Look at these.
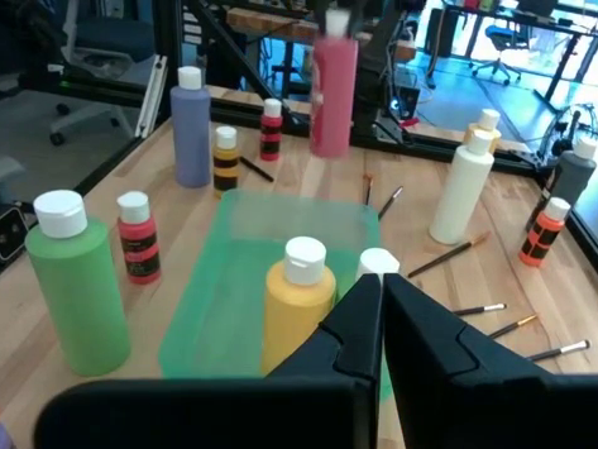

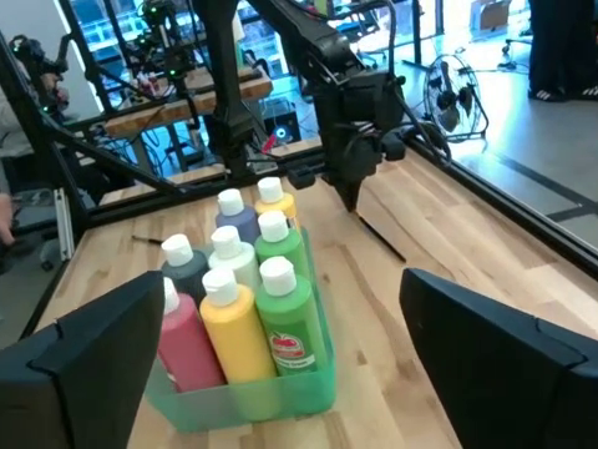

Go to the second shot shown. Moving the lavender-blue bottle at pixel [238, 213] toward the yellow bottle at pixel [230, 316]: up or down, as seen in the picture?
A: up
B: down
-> B
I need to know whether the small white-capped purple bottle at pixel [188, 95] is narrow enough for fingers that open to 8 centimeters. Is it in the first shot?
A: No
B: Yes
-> B
